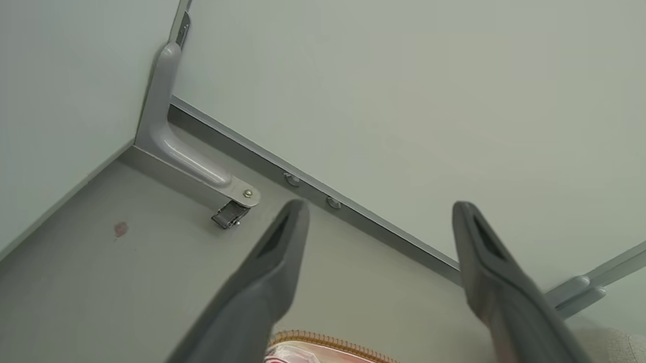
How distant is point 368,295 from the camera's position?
71.4 centimetres

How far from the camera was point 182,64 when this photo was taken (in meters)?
0.645

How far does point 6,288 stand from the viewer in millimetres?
460

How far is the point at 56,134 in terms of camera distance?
387 millimetres

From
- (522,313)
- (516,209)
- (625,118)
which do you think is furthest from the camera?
(516,209)

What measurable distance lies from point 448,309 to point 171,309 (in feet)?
1.911

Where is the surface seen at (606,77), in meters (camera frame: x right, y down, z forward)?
(0.430, -0.160, 0.491)

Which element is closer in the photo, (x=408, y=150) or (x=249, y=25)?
(x=249, y=25)

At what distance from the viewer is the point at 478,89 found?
0.552 meters

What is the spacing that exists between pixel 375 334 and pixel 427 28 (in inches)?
21.09

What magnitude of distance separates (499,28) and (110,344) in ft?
2.194

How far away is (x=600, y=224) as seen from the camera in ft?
2.144

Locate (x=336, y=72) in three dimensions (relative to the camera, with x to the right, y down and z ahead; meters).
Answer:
(0.025, -0.177, 0.592)

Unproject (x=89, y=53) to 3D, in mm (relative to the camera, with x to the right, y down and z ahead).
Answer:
(-214, -119, 360)

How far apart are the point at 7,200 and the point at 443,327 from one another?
2.451 feet

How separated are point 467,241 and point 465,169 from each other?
60.8 cm

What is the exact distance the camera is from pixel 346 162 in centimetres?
69.5

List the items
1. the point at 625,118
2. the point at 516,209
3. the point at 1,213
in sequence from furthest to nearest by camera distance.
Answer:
the point at 516,209 → the point at 625,118 → the point at 1,213

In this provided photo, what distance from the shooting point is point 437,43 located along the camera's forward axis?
52.6 centimetres

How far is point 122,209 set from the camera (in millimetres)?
596

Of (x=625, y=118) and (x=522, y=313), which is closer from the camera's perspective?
(x=522, y=313)

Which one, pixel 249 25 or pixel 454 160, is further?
pixel 454 160

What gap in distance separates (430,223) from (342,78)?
1.179 feet
